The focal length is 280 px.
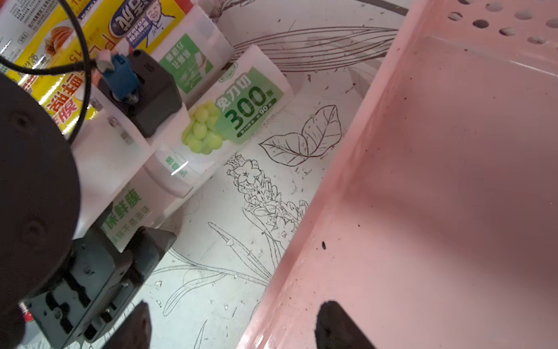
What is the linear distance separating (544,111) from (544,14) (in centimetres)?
5.9

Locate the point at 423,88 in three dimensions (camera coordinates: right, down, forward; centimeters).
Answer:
(9.9, -5.7, 21.6)

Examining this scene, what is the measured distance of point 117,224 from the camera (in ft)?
0.637

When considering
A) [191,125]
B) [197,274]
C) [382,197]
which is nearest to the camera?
[191,125]

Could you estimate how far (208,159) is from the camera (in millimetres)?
200

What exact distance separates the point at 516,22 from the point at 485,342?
0.176 metres

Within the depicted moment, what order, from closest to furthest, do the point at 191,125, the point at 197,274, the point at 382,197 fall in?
the point at 191,125 < the point at 382,197 < the point at 197,274

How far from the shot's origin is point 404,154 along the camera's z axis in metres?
0.213

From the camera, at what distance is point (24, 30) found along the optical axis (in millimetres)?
249

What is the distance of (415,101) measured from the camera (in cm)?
21.6

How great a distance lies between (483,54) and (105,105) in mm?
240

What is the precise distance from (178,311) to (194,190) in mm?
102

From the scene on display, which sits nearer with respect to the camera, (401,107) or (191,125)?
(191,125)

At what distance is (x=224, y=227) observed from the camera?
0.235 meters

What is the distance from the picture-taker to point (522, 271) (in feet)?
0.647

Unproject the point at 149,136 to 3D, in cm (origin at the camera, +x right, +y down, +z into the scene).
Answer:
(-6.9, -1.9, 13.9)

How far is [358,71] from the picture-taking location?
229 mm

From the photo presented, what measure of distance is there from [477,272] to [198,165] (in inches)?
7.47

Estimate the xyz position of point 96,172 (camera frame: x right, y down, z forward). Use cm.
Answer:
(-8.8, -0.1, 12.4)

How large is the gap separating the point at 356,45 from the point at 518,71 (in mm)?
102

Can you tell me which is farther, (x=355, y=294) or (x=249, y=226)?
(x=249, y=226)

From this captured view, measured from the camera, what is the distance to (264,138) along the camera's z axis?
23.7 cm

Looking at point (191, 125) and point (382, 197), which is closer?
point (191, 125)
